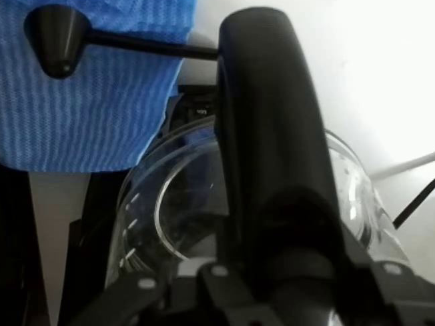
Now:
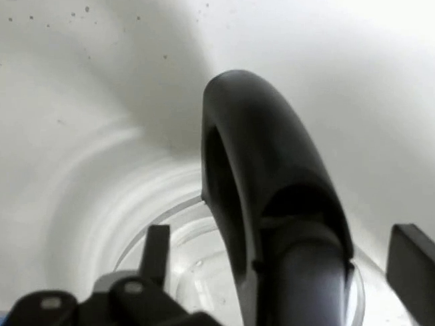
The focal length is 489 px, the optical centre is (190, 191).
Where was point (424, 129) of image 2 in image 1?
out of view
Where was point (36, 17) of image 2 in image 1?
out of view
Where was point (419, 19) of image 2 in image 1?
out of view
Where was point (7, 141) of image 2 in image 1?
out of view
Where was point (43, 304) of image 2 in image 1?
on the gripper
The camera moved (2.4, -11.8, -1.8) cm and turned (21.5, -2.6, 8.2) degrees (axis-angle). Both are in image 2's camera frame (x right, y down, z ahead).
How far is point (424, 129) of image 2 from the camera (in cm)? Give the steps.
Match in image 1: out of view, so can't triangulate
Depth by eye: about 27.1 cm
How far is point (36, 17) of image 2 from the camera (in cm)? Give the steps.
Match in image 1: out of view, so can't triangulate
Depth by eye: about 23.3 cm
